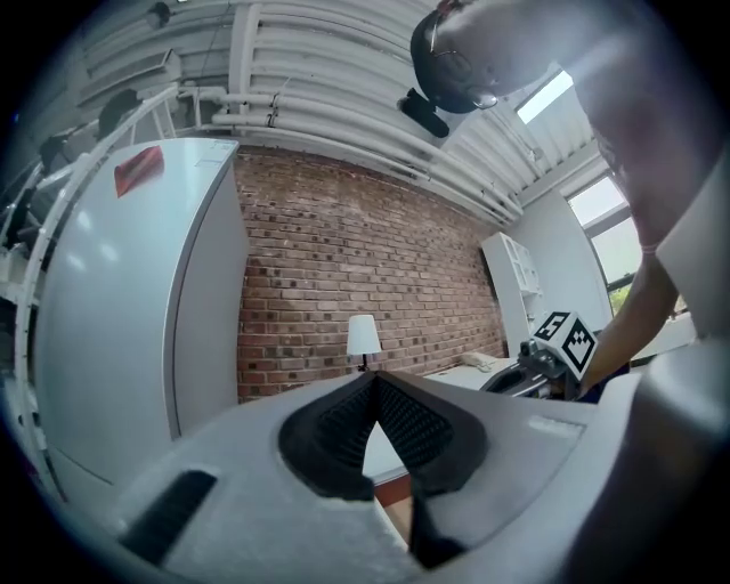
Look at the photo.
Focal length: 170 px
What distance is the point at (342, 262) from the camera at? A rough figure will do. Reply in plain English.
Answer: Estimated at 1032 millimetres.
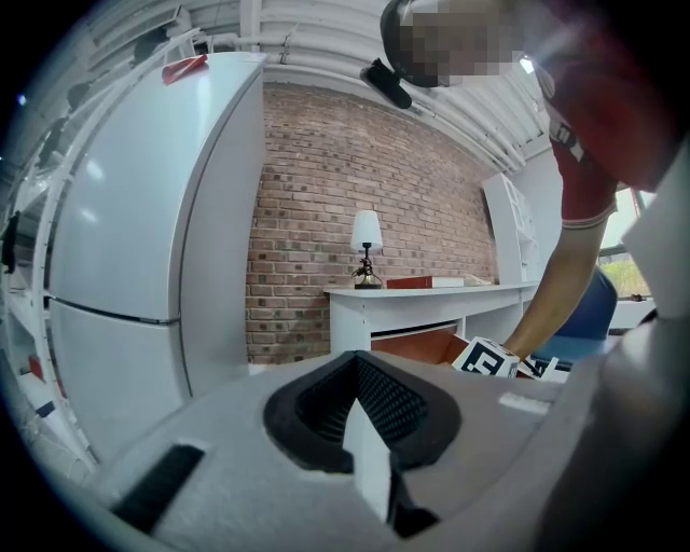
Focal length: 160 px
What distance is the point at (421, 247) from the camera at? A rough figure will do. Reply in plain English.
Answer: Estimated at 1078 millimetres.
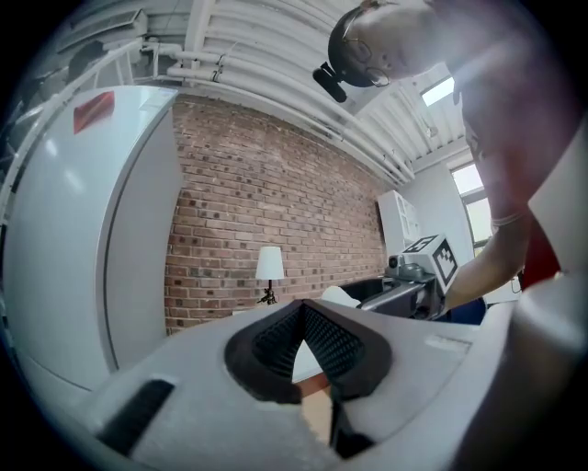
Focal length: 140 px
What distance is the point at (252, 287) from the camera at? A rough figure will do. Reply in plain English.
Answer: Estimated at 818 millimetres.
